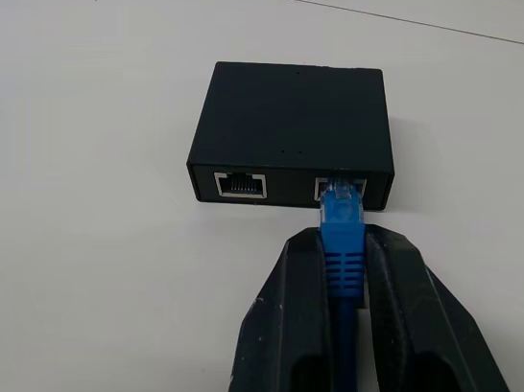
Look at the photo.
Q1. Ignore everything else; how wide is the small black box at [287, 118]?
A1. Approximately 5.5 cm

